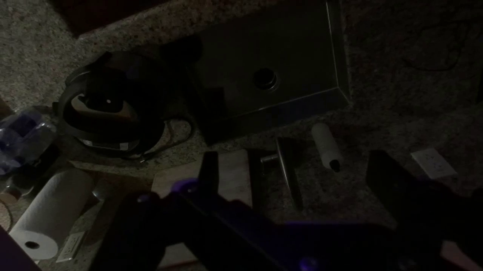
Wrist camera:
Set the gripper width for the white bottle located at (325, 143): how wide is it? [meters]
0.065 meters.
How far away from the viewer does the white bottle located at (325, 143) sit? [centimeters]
90.9 centimeters.
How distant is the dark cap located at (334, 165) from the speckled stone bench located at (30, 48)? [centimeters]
95.6 centimeters.
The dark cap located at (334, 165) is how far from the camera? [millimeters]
847 millimeters.
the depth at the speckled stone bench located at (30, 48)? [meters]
0.797 meters.
